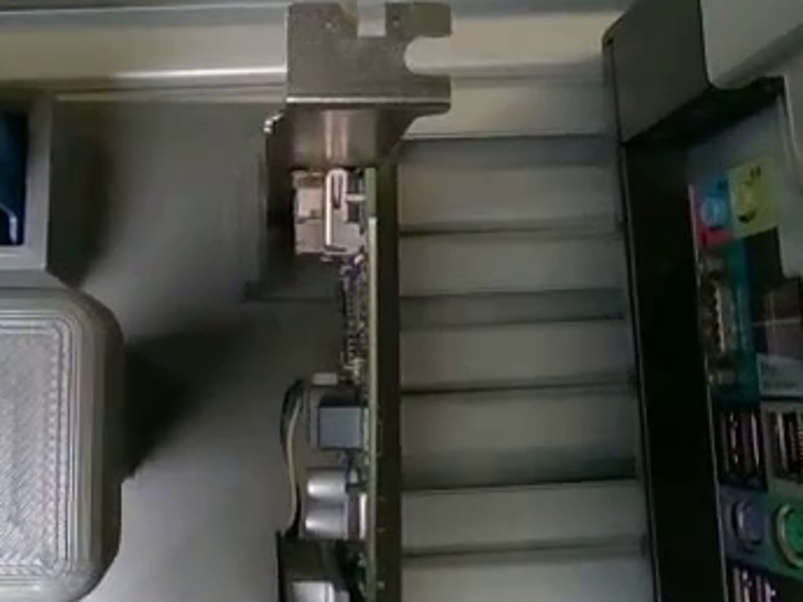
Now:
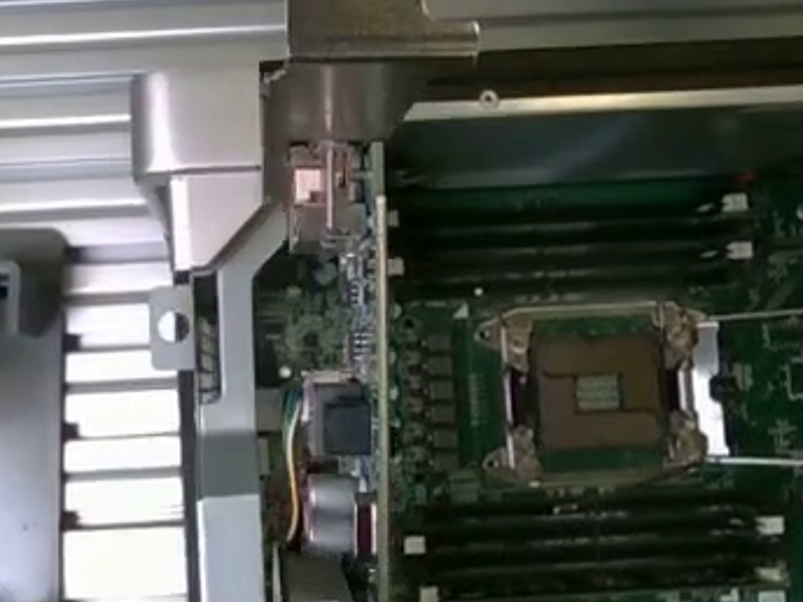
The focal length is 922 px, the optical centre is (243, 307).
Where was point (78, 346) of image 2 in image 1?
[420, 318]
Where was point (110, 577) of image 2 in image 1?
out of view
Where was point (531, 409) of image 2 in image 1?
out of view
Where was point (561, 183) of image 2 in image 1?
out of view
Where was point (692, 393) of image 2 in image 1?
out of view
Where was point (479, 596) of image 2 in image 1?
out of view
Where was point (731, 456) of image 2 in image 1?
out of view
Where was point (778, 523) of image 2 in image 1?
out of view
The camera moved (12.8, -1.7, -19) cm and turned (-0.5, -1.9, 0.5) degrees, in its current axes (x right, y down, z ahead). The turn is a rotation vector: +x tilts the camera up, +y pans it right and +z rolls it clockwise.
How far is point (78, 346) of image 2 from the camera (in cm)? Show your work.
Match in image 1: (420, 318)
Lens distortion: small
With the camera's turn undone = (420, 318) rotated by (0.5, 1.9, -0.5) degrees = (452, 308)
Shift in x = 452 - 78 = 374 px
Pixels from centre = 452 - 243 = 209 px
Depth = (focal length × move right - pixels from centre × move ahead) / shift = (922 × 12.8 - 209 × (-19)) / 374 = (11801.6 - (-3971)) / 374 = 15772.6 / 374 = 42.2 cm
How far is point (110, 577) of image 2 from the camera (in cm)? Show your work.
Match in image 1: out of view, so can't triangulate
Estimated depth ≈ 41.2 cm
